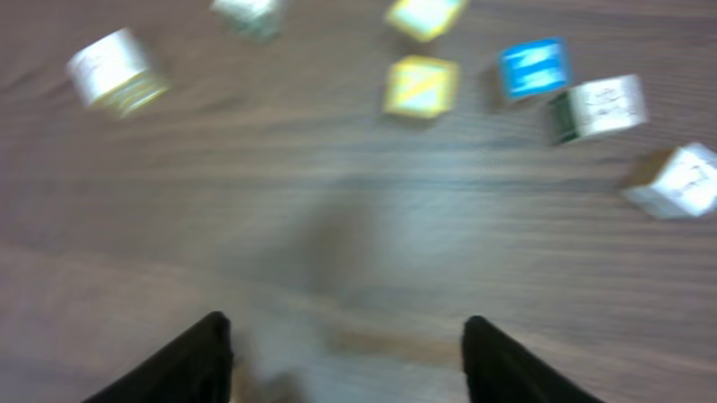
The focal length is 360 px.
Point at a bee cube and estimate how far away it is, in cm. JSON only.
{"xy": [670, 189], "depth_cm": 19.8}
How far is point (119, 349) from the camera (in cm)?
23.2
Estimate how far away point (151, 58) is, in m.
0.25
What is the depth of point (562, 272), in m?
0.23
